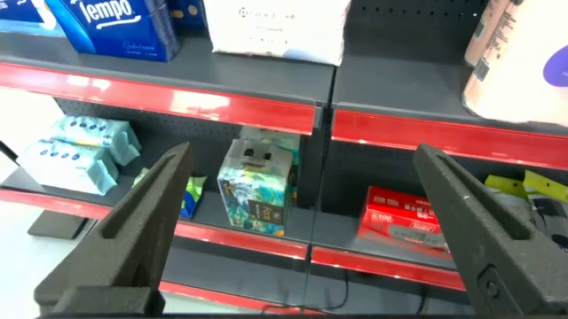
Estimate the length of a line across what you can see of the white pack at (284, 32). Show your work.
Physical size: about 19.4 cm
Edges: (209, 32), (343, 32)
Apparent size = 343 - 209 = 134 px
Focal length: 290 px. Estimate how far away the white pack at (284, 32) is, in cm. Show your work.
Depth = focal length * physical size / apparent size = 290 * 19.4 / 134 = 42.0 cm
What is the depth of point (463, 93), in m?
0.38
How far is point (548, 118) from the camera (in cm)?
33.3
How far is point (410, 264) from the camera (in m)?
0.65
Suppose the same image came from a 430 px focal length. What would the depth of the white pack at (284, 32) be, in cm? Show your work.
Depth = focal length * physical size / apparent size = 430 * 19.4 / 134 = 62.3 cm
